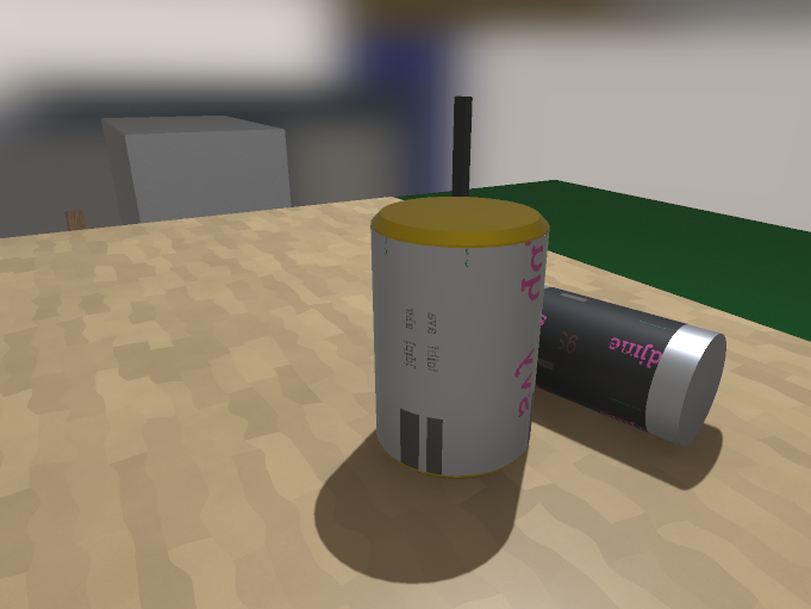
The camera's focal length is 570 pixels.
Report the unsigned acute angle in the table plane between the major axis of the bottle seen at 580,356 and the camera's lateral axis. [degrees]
45
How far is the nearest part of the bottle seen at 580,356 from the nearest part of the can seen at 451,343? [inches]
0.5
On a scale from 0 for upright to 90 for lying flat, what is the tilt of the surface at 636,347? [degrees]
46
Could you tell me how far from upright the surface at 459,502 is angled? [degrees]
90
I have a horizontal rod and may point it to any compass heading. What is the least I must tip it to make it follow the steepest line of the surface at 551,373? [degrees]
80
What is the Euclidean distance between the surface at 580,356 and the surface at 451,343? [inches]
3.4
